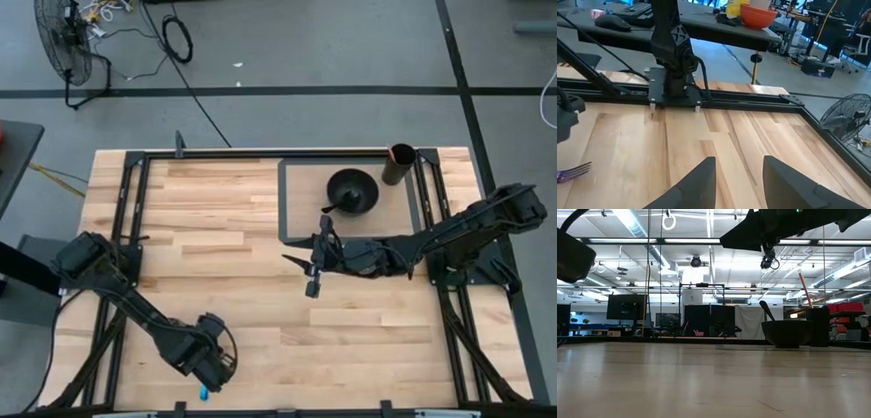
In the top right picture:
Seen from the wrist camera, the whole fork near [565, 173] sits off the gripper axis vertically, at 12 centimetres down.
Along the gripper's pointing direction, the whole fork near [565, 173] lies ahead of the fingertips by 19 centimetres.
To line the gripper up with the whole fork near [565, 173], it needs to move 24 centimetres to the left.
